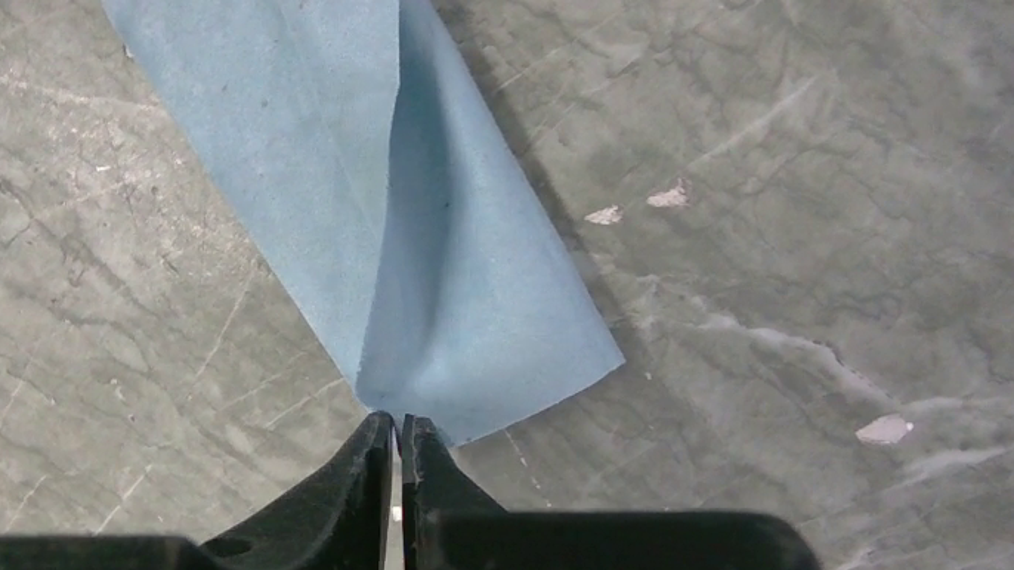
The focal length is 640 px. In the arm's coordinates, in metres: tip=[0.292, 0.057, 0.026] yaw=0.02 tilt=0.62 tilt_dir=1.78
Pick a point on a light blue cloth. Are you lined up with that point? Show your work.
Light blue cloth: pixel (317, 89)
Where the gripper would land if lowered straight down: (410, 405)
Error right in the picture ≈ -0.021 m
Error up in the picture ≈ 0.076 m
Picture right, in the arm's axes = (cos(yaw), sin(yaw)) = (cos(0.02), sin(0.02)) = (1.000, 0.020)
Picture up, in the arm's axes = (-sin(yaw), cos(yaw)) = (-0.020, 1.000)
Move = error right × picture right + error up × picture up = -0.021 × (1.000, 0.020) + 0.076 × (-0.020, 1.000) = (-0.023, 0.076) m
New position = tip + move = (0.292, 0.057) + (-0.023, 0.076) = (0.269, 0.133) m
Length of the move = √((-0.023)² + 0.076²) = 0.079 m
Lined up (within 0.02 m)? 0.079 ≥ 0.02, so no
